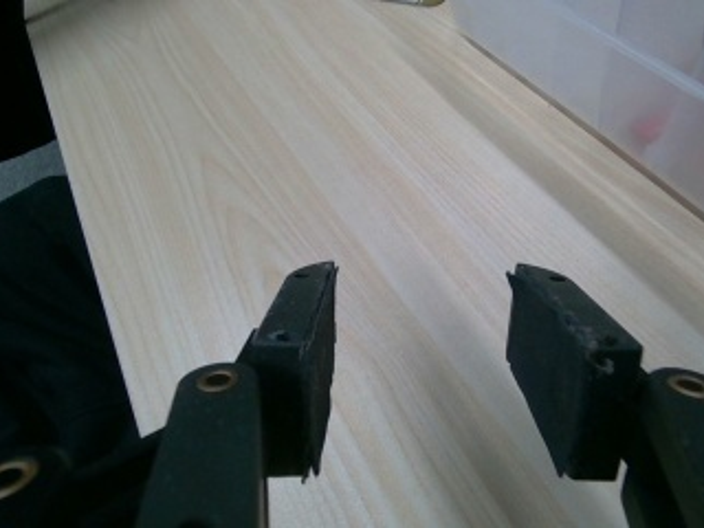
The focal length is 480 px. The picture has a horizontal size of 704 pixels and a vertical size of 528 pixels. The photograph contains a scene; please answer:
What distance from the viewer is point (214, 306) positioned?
19.6cm

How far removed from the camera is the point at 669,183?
155 mm

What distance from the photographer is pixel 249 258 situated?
0.203 meters

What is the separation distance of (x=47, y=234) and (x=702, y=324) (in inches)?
14.17

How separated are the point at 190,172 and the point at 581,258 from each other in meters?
0.184

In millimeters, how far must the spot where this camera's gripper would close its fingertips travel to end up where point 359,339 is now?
63

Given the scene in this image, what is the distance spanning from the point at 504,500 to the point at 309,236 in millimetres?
120

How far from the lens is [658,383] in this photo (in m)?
0.064

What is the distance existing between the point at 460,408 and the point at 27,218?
315mm

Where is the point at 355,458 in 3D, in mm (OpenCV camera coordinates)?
(1, 61, 151)

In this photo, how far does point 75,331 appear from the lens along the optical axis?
11.82 inches

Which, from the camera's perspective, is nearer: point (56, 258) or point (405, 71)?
point (405, 71)

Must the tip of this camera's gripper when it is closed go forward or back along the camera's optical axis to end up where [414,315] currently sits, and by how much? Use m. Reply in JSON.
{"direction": "forward", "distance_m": 0.057}

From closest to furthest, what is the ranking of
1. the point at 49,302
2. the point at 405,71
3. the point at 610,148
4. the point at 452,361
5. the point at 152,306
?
1. the point at 452,361
2. the point at 610,148
3. the point at 152,306
4. the point at 405,71
5. the point at 49,302

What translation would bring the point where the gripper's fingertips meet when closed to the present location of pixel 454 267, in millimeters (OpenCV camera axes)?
(23, -5, 61)

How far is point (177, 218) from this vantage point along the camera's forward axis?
0.747 ft

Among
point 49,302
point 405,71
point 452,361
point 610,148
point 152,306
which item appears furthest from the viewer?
point 49,302

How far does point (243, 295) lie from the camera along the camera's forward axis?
0.638ft

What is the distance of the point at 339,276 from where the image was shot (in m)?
0.185

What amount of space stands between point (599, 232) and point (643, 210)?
0.68 inches

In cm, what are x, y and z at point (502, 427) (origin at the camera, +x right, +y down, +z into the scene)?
(4.6, 4.9, 14.2)

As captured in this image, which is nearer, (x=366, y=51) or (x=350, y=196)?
(x=350, y=196)

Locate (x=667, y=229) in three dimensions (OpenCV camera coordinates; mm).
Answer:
(107, -12, 156)

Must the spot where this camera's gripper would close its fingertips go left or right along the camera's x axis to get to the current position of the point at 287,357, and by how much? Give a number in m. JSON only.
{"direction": "left", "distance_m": 0.024}

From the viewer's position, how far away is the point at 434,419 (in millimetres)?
149

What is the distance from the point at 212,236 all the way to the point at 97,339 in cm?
13.5

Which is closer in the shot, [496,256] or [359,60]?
[496,256]
